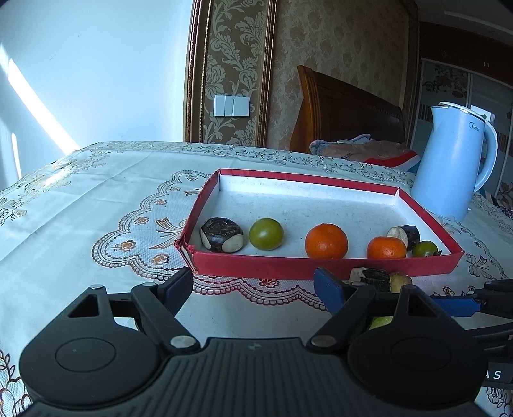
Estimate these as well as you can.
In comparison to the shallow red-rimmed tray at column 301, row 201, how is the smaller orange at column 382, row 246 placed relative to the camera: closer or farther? closer
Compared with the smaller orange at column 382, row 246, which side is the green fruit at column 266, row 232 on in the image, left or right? left
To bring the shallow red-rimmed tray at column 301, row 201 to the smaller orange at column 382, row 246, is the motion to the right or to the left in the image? right
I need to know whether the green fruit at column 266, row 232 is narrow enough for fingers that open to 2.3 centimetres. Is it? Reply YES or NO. NO
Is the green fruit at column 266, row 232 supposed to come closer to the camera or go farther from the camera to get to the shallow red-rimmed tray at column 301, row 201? farther
